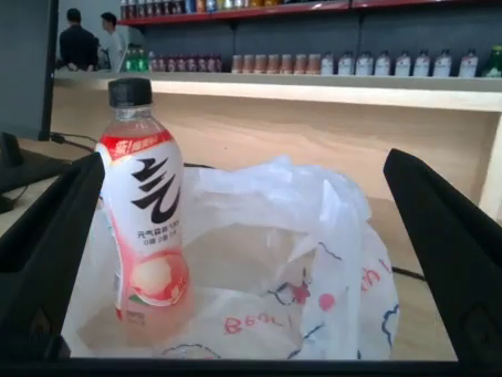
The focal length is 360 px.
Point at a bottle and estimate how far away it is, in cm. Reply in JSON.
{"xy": [145, 244], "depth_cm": 27.4}
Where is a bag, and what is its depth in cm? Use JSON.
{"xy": [312, 233], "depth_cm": 30.7}
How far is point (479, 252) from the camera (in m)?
0.079
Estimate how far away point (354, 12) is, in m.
1.919
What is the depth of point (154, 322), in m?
0.289
